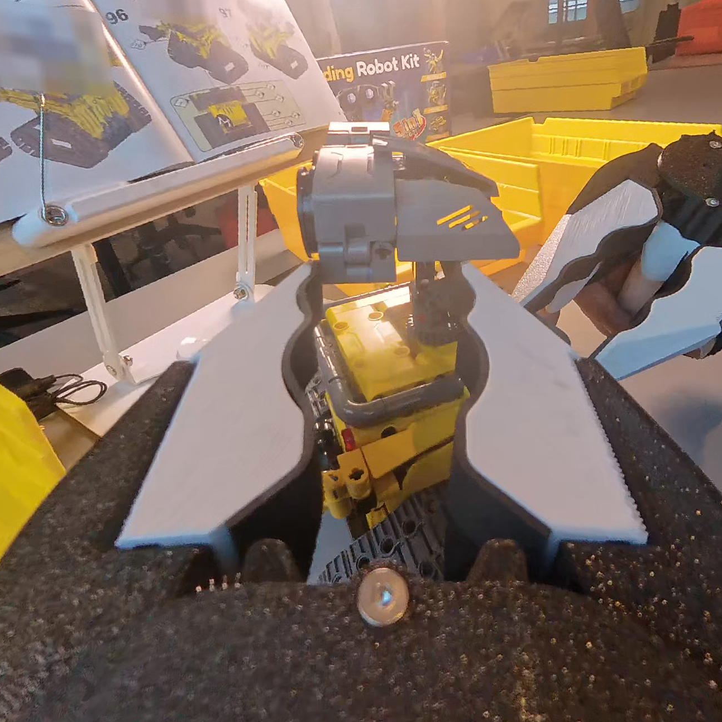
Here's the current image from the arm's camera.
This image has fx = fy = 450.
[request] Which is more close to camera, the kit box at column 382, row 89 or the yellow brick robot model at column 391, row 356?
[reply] yellow brick robot model
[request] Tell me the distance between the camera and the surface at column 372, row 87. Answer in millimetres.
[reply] 632
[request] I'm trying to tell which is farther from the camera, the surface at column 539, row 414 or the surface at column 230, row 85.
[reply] surface at column 230, row 85
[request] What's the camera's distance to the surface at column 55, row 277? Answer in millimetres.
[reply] 2557
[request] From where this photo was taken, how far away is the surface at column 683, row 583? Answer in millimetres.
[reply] 58
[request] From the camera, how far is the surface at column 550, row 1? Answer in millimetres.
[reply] 3887
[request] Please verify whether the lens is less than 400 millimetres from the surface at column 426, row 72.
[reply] No
